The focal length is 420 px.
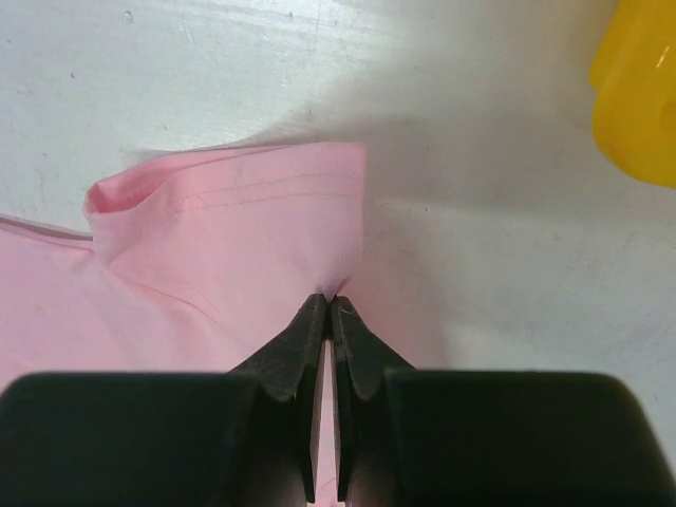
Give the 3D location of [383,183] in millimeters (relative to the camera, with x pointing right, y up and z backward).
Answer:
(21, 30, -183)

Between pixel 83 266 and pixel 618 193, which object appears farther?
pixel 83 266

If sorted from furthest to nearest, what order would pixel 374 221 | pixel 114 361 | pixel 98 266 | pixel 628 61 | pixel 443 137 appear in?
pixel 114 361, pixel 98 266, pixel 374 221, pixel 443 137, pixel 628 61

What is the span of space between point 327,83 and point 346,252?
0.08m

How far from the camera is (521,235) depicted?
0.19 m

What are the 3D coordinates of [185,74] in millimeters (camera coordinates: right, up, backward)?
(-62, 73, -170)

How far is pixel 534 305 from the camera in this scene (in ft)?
0.68

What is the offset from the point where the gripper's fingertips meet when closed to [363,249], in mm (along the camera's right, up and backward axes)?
(17, 20, -53)

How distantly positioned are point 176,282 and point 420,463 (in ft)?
0.67

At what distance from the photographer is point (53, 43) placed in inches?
6.72

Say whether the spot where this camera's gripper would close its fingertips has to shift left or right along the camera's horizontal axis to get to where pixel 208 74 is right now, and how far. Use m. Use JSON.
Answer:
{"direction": "left", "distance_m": 0.049}

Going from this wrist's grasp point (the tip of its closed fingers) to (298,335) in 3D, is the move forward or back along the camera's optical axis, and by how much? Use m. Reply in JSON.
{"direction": "back", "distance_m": 0.048}

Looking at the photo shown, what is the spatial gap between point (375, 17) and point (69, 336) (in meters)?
0.26

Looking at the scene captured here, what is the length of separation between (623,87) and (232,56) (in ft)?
0.44

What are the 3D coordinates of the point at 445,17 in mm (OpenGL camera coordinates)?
(39, 84, -148)

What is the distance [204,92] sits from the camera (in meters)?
0.17

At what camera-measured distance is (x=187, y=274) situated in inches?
8.37

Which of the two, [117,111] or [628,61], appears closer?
[628,61]

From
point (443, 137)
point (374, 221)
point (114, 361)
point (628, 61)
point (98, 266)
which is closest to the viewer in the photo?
point (628, 61)

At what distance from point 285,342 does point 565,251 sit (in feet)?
0.49

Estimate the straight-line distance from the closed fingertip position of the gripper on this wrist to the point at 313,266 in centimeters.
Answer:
5.6

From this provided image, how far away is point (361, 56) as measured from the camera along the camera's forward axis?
6.22 inches

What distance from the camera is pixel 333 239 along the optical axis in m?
0.20

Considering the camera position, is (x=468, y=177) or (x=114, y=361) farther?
(x=114, y=361)

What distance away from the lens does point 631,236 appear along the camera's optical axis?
18.1 cm

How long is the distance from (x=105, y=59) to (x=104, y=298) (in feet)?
0.44

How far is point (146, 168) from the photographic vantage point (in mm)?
187
